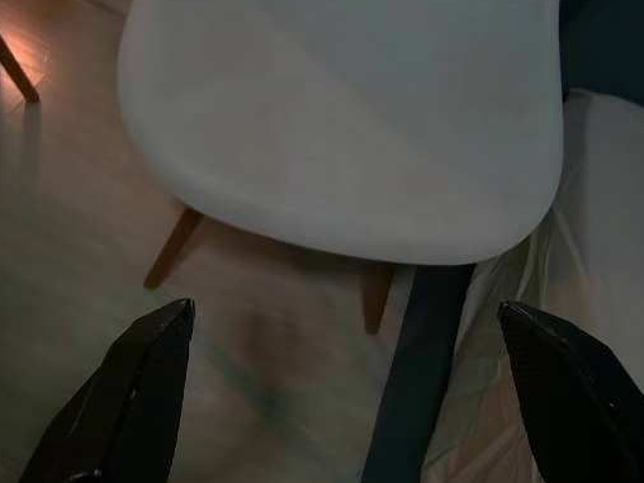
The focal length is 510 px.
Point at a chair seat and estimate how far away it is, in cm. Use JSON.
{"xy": [358, 103], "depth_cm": 52.2}
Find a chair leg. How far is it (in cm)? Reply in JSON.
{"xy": [188, 222], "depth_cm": 70.8}
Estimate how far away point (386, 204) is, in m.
0.483
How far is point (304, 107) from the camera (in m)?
0.503
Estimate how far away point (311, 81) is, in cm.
51.8
